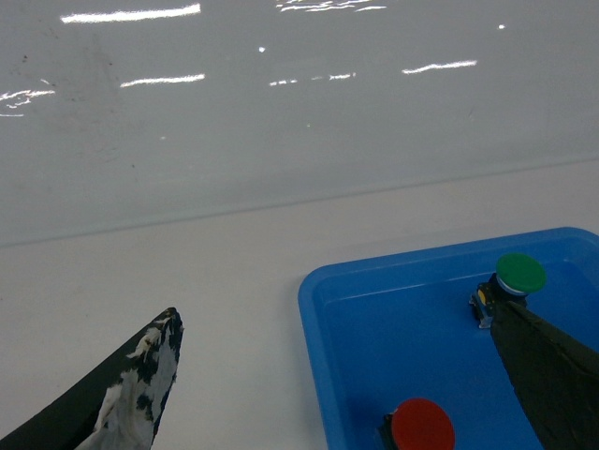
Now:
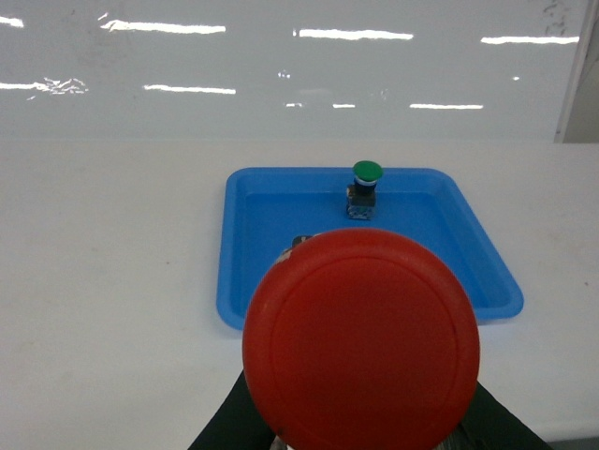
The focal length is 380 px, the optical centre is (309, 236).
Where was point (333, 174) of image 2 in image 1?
[442, 259]
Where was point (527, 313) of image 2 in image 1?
out of view
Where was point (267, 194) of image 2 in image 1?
[351, 299]
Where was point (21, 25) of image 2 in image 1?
out of view
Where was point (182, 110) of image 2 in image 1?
[200, 172]
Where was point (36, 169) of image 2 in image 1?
[12, 297]
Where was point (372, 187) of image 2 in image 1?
[525, 296]
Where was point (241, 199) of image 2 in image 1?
[322, 322]
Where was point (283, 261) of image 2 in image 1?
moved
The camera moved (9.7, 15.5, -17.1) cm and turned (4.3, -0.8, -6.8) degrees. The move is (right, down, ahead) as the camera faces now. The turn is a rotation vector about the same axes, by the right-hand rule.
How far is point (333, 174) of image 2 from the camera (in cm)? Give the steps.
In image 1: (442, 259)
Lens distortion: small
With the camera's turn undone = (442, 259) rotated by (-4.3, 0.8, 6.8) degrees = (444, 304)
Shift in y = 304 - 174 = 130 px
Pixels from centre = 304 - 236 = 68 px
Depth = (focal length * move down - pixels from centre * move ahead) / shift = (380 * 15.5 - 68 * (-17.1)) / 130 = (5890 - (-1162.8)) / 130 = 7052.8 / 130 = 54.3 cm
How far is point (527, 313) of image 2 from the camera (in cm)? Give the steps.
In image 1: out of view, so can't triangulate
Depth by eye ≈ 43.4 cm
